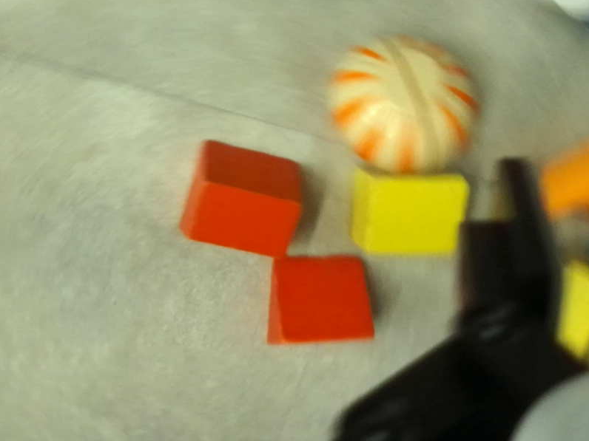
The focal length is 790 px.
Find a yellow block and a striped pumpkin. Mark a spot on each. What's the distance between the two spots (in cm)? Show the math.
Yellow block: at (410, 213), depth ~ 32.1 cm
Striped pumpkin: at (403, 105), depth ~ 29.3 cm
Gap across the image ~ 4.1 cm
Depth gap = 32.1 - 29.3 = 2.8 cm
Straight-line distance = sqrt(gap across the image**2 + depth gap**2) = sqrt(4.1**2 + 2.8**2) = 5.0 cm
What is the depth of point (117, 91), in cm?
30.8
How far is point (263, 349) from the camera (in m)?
0.362
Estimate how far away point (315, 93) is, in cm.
33.0
